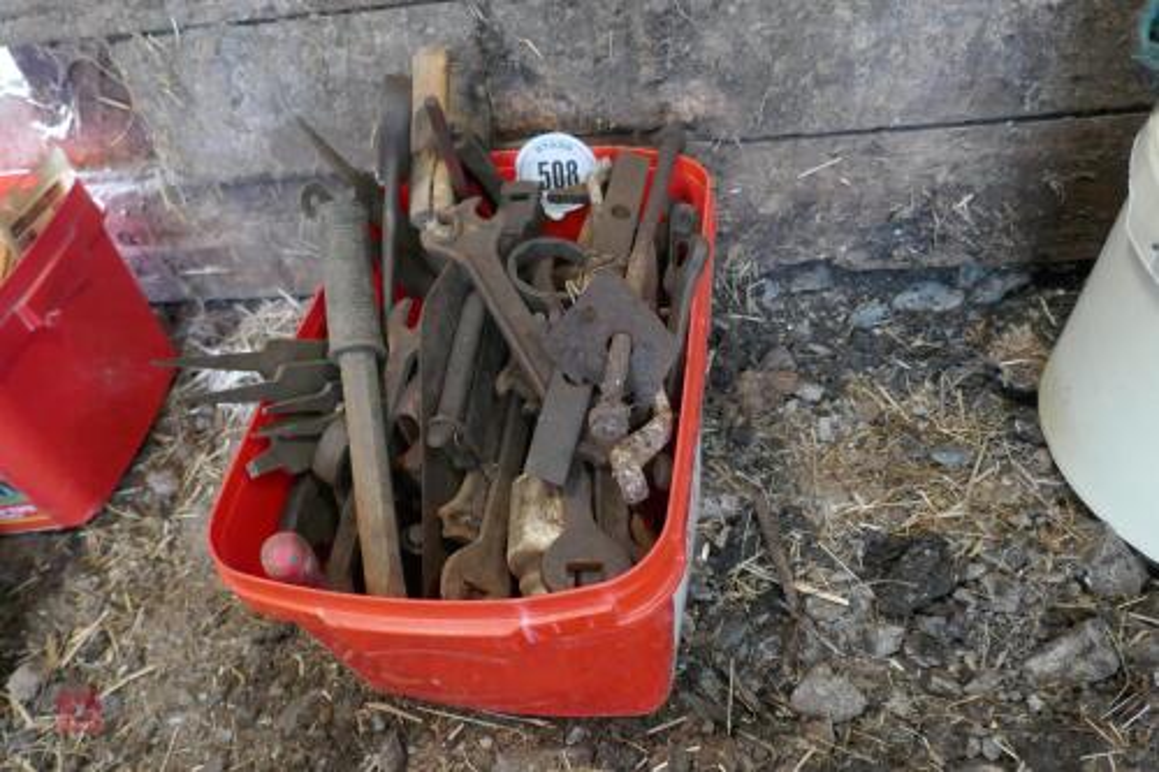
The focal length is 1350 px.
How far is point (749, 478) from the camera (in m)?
0.94
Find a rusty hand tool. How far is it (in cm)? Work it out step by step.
Location: (362, 390)
Opposite edges: (339, 200), (385, 594)
Span in the image = √((385 - 339)² + (594 - 200)²) = 397 px
True span ≈ 24.0 cm
Distance from the camera = focal length × true span / span in the image = 1350 × 24.0 / 397 = 81.6 cm
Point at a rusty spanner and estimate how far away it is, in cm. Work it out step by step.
Location: (492, 539)
Opposite edges: (471, 596), (518, 399)
Span in the image = √((518 - 471)² + (596 - 399)²) = 203 px
True span ≈ 11.5 cm
Distance from the camera = focal length × true span / span in the image = 1350 × 11.5 / 203 = 76.5 cm
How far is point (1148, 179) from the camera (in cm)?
76.4
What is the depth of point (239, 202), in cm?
104.2
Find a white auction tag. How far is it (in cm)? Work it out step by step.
Location: (555, 168)
Opposite edges: (545, 135), (569, 209)
Span in the image = √((569 - 545)² + (209 - 135)²) = 78 px
True span ≈ 5.3 cm
Distance from the camera = focal length × true span / span in the image = 1350 × 5.3 / 78 = 91.7 cm
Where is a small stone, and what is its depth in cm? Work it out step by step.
Location: (1076, 657)
Opposite edges: (1028, 671), (1113, 645)
Span in the image = √((1113 - 1028)² + (671 - 645)²) = 89 px
True span ≈ 5.5 cm
Distance from the camera = focal length × true span / span in the image = 1350 × 5.5 / 89 = 83.4 cm
